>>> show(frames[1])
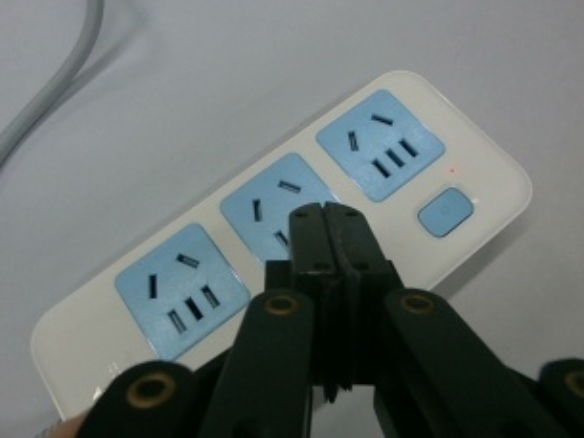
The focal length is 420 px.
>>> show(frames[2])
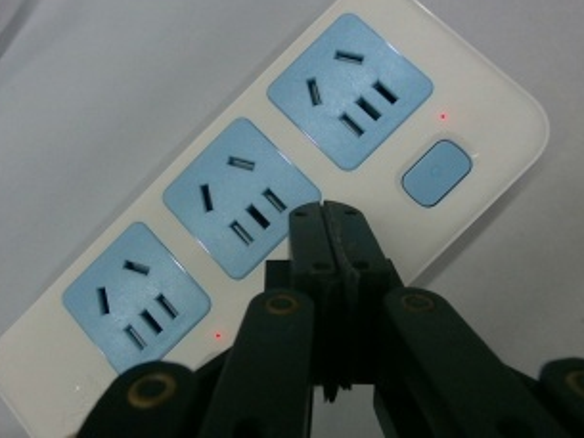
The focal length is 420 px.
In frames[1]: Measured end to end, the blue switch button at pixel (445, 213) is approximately 2 centimetres.
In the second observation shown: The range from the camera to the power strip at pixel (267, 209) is 11 centimetres.
